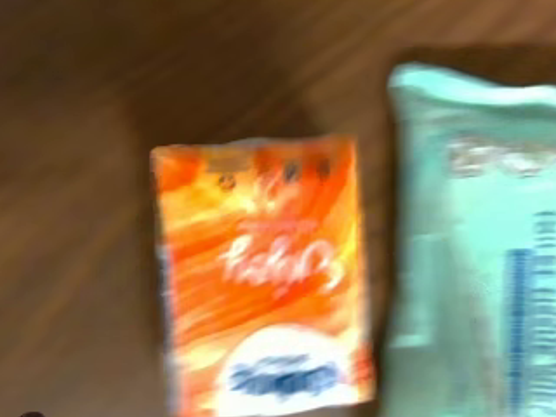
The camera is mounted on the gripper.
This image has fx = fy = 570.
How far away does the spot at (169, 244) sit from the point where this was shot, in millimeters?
145 millimeters
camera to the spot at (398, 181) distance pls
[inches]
7.1 inches
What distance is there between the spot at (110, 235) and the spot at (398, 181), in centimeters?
9.0 centimeters
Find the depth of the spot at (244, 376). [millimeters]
150 millimeters
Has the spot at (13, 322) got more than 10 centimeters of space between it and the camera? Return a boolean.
true
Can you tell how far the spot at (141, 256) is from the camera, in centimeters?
16.5 centimeters
